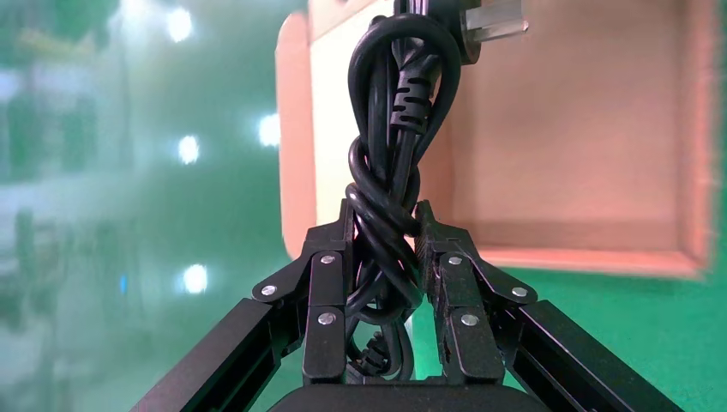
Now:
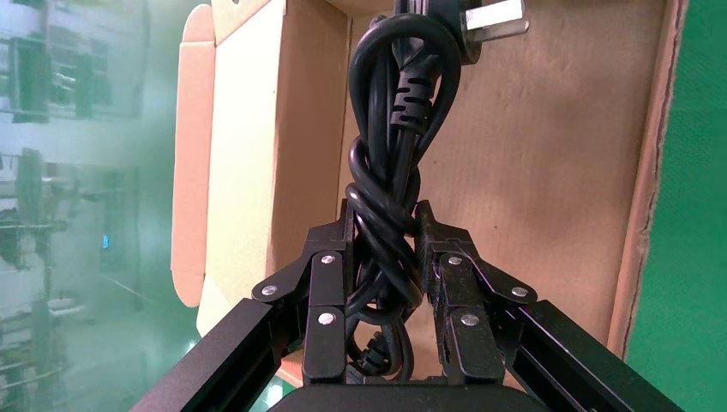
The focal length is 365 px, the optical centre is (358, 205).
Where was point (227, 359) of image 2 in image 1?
on the gripper
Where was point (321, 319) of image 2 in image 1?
on the gripper
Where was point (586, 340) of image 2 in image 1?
on the gripper
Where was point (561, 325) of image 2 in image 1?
on the gripper
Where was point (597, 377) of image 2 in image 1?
on the gripper
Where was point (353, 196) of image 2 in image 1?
on the gripper
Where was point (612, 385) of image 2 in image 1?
on the gripper
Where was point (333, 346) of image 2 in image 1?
on the gripper
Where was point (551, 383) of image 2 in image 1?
on the gripper
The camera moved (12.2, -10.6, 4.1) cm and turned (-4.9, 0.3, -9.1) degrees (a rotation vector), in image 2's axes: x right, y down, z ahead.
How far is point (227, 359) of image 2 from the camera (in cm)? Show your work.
Match in image 1: it moves with the camera, so can't triangulate
Depth by eye ≈ 8.5 cm
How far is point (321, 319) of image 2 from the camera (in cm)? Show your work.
Match in image 1: it moves with the camera, so can't triangulate
Depth by eye ≈ 9.3 cm
